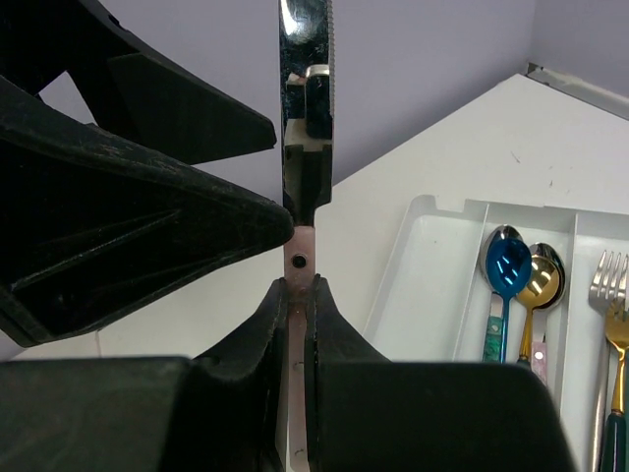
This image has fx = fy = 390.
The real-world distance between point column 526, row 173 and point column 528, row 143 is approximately 5.4 centimeters.
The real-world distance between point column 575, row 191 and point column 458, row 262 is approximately 15.7 centimeters.
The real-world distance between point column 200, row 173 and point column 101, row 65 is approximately 8.5 centimeters.
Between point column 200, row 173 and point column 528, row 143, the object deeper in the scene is point column 528, row 143.
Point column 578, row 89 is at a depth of 53.3 centimeters.
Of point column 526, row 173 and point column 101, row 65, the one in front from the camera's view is point column 101, row 65.
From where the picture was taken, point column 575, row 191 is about 42.3 centimeters away.
